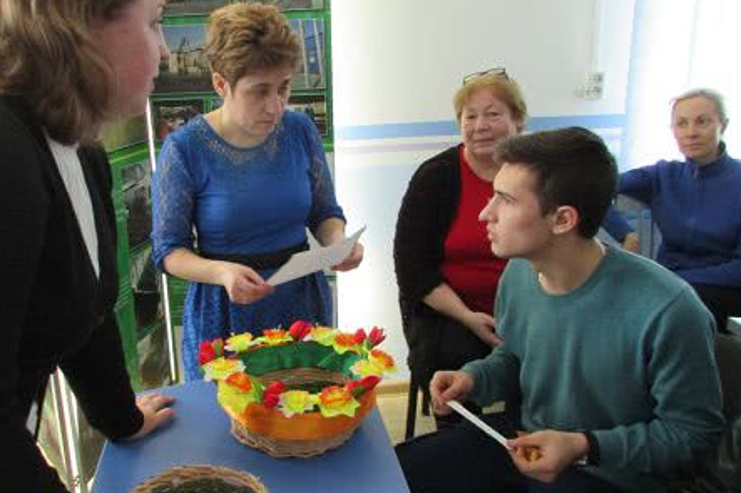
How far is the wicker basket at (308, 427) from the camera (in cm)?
116.2
